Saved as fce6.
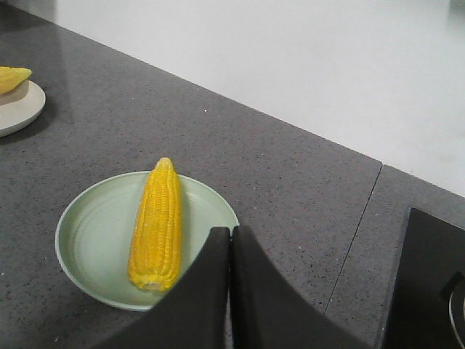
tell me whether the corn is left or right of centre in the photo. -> Left
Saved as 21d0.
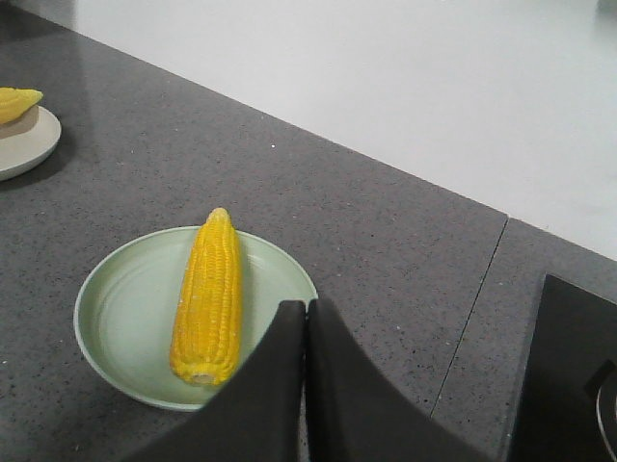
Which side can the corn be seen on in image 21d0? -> Left
